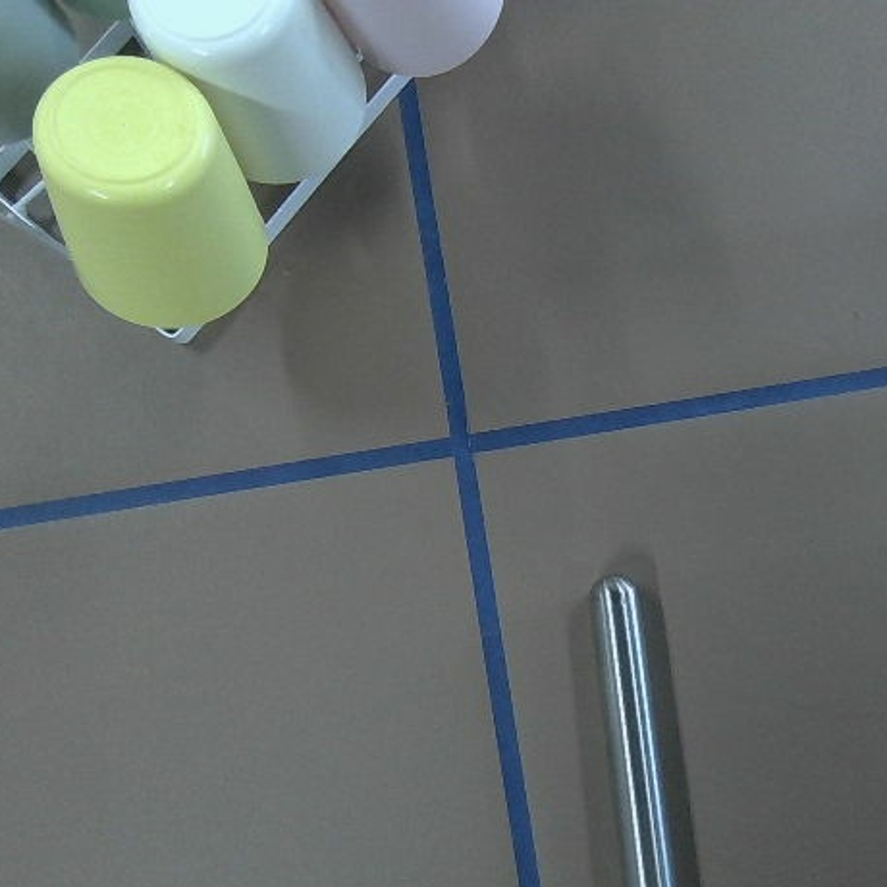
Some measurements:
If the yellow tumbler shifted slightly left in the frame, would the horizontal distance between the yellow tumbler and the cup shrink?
Yes.
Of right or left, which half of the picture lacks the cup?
Right.
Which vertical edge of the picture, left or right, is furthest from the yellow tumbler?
Right.
